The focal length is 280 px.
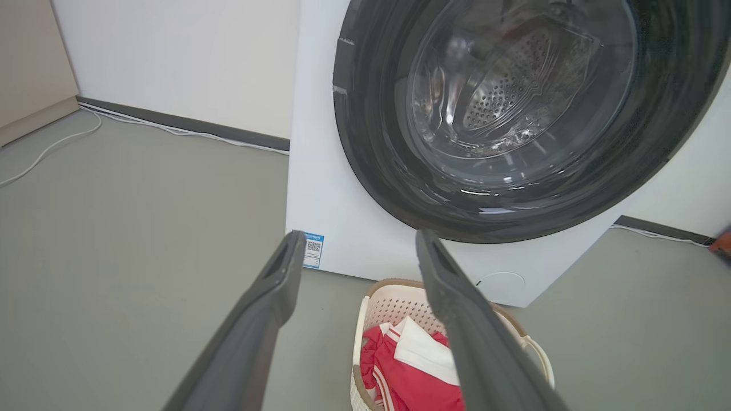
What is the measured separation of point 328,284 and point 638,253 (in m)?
1.392

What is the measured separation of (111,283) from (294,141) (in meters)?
0.503

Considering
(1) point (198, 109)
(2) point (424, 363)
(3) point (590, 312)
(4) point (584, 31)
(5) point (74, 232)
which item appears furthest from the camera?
(1) point (198, 109)

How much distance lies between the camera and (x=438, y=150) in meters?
0.481

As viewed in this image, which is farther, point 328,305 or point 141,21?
point 141,21

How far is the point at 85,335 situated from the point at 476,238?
0.744 meters

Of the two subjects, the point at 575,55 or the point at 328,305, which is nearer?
the point at 575,55

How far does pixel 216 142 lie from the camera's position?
1087 mm

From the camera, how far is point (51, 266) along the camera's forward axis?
1.871ft

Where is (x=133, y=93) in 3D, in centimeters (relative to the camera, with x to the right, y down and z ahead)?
(-93.9, -51.0, 111.4)

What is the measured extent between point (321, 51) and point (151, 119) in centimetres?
111.5

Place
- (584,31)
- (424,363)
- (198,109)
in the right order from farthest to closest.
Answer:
(198,109), (424,363), (584,31)

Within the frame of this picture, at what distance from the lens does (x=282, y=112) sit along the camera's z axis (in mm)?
1118

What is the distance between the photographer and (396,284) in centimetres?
55.6

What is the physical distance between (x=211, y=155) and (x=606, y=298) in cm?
146.1

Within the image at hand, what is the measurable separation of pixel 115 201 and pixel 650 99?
1.136 meters

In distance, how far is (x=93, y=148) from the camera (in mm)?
888

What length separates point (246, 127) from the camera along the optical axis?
117.5 centimetres

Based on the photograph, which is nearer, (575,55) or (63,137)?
(575,55)

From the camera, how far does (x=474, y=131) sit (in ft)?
1.565

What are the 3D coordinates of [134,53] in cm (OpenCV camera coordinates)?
(-85.8, -61.6, 101.6)

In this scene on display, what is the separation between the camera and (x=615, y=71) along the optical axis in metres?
0.373

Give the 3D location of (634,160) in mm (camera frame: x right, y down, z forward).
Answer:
(412, -89, 414)
